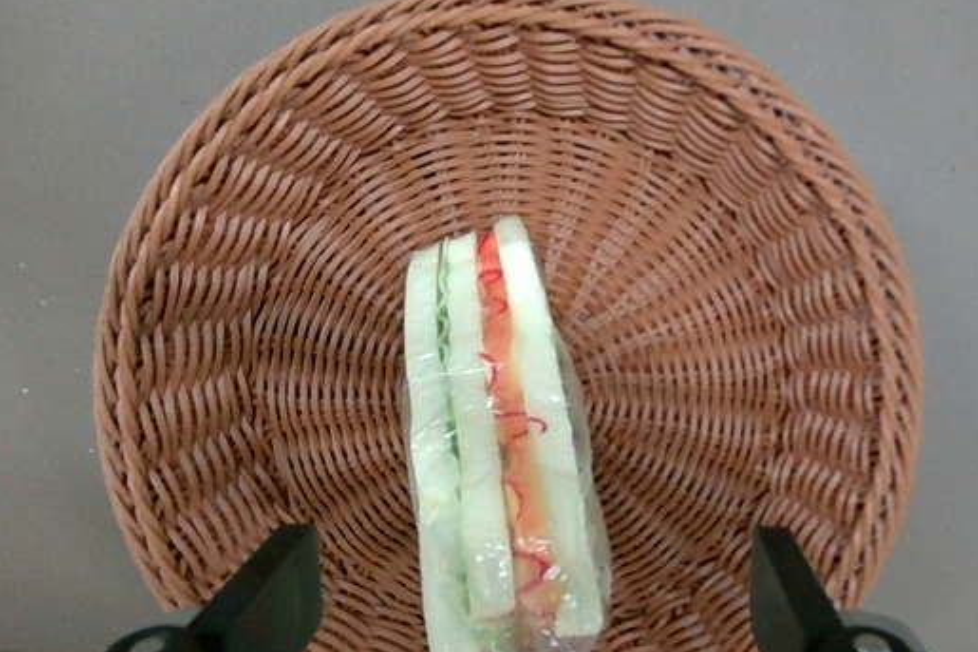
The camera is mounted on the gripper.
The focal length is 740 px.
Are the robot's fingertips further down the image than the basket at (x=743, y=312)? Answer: Yes.
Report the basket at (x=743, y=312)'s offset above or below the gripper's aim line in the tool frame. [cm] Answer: I'd say 2.5 centimeters up.
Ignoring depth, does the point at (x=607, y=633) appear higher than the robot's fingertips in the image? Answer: No.
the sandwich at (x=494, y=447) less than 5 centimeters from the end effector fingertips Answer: No
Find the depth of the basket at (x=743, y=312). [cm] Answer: The basket at (x=743, y=312) sits about 30.0 centimeters away.
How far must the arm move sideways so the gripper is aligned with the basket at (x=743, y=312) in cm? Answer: Estimate: 7.3 centimeters to the right.
